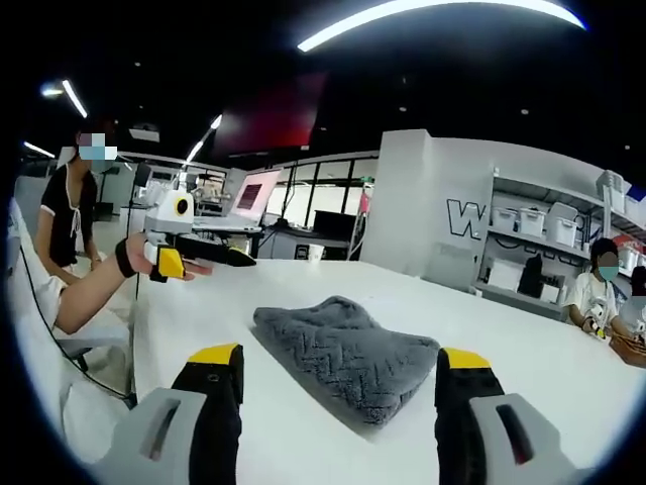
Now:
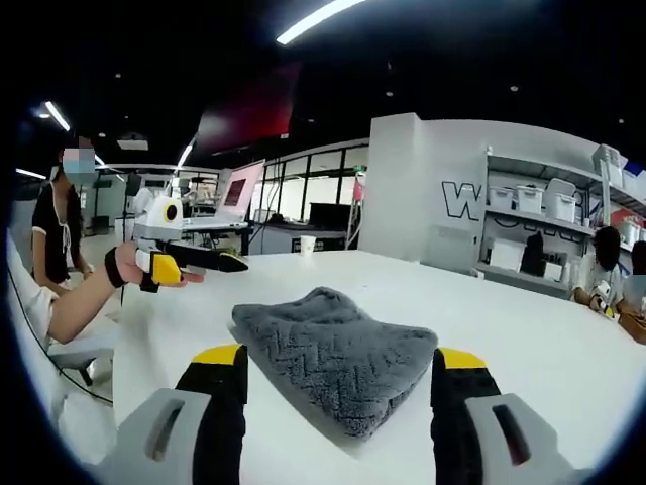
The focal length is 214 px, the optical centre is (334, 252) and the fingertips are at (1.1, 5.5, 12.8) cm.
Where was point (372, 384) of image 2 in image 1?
[389, 380]
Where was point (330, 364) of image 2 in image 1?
[353, 363]
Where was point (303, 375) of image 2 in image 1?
[328, 372]
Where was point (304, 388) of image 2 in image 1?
[329, 383]
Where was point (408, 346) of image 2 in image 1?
[416, 351]
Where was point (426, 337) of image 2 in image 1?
[431, 346]
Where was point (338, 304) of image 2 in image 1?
[353, 313]
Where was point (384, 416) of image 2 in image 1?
[397, 408]
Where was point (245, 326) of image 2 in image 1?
[269, 328]
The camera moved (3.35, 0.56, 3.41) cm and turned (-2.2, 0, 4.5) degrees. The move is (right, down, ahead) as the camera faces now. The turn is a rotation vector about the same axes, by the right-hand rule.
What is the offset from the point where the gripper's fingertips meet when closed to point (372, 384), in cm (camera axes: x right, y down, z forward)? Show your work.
Match in image 1: (389, 380)
Lens distortion: too large to triangulate
Depth by eye ≈ 15.4 cm
Right of the camera ≈ 3.2 cm
Down from the camera ≈ 11.2 cm
From the fingertips = (right, down, depth) - fingertips = (3.2, 11.2, 15.4) - (1.1, 5.5, 12.8) = (2.1, 5.7, 2.6) cm
Between the fingers? no
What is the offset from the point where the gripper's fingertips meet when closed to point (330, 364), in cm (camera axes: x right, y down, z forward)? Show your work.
Match in image 1: (353, 363)
Lens distortion: too large to triangulate
Depth by eye ≈ 18.0 cm
Right of the camera ≈ -0.4 cm
Down from the camera ≈ 10.4 cm
From the fingertips = (right, down, depth) - fingertips = (-0.4, 10.4, 18.0) - (1.1, 5.5, 12.8) = (-1.5, 4.9, 5.2) cm
Between the fingers? no
